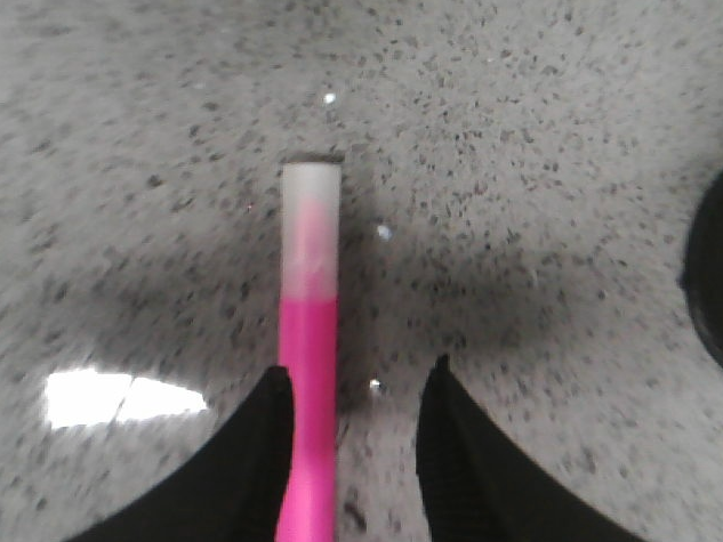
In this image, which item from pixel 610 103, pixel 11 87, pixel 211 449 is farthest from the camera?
pixel 610 103

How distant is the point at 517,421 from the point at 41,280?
0.143 metres

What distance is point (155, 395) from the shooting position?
0.159 metres

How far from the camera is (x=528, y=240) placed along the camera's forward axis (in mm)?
172

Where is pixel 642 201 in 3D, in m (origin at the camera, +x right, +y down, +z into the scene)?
(0.087, -0.022, 0.176)

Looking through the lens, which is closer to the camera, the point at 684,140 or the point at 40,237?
the point at 40,237

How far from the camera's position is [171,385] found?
0.523 ft

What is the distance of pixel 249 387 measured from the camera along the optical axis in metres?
0.163

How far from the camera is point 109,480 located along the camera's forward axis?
15.8cm

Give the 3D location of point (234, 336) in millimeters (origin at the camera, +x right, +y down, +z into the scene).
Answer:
(-36, 18, 161)

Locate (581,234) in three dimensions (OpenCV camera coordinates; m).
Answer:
(0.068, -0.011, 0.174)

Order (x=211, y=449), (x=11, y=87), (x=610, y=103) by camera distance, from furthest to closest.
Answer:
(x=610, y=103), (x=11, y=87), (x=211, y=449)

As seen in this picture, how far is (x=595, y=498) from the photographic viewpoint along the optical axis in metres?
0.183

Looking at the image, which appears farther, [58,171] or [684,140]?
[684,140]

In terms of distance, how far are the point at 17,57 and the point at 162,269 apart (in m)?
0.067

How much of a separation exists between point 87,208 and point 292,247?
0.187 feet

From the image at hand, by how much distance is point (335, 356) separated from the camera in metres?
0.154

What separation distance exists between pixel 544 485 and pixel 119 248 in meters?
0.124

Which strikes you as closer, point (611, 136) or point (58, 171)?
point (58, 171)

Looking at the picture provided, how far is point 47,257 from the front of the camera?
0.151 metres

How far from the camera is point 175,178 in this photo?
6.11 inches

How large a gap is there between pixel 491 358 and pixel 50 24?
15.5 centimetres
